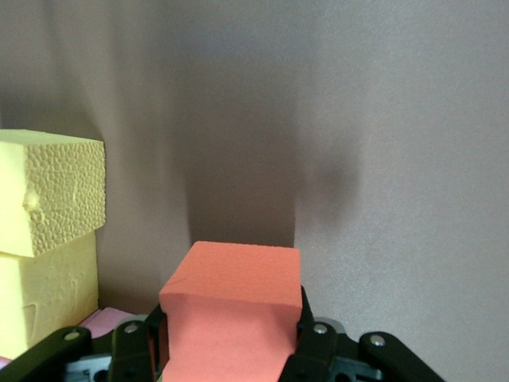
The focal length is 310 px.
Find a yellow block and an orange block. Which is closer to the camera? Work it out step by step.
Yellow block: pixel (52, 173), depth: about 16.3 cm
Orange block: pixel (231, 300), depth: about 12.0 cm
Comparison: 12.0 < 16.3
Closer to the camera: orange block
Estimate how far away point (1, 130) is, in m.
0.193
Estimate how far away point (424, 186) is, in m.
0.172
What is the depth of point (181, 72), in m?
0.183
